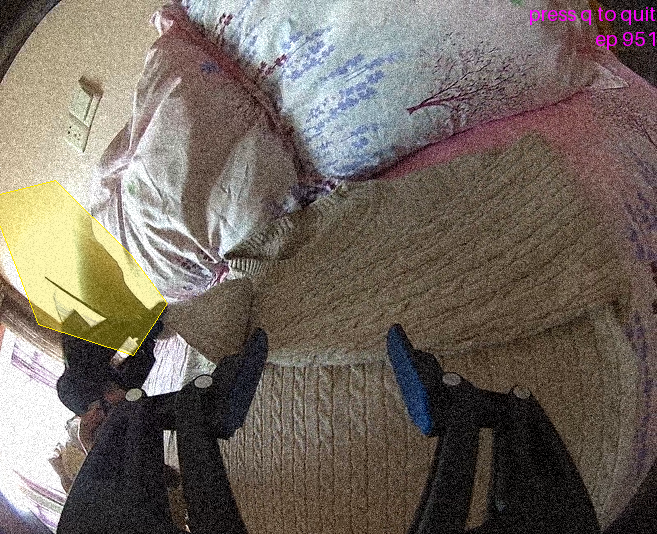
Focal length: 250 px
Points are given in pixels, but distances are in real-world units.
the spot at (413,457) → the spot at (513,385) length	2.9 in
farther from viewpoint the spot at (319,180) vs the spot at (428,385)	the spot at (319,180)
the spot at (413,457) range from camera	4.6 in
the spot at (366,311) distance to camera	7.3 in
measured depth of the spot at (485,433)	3.8 in
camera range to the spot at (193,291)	16.7 in
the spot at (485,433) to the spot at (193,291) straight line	18.6 in
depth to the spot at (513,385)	4.0 in
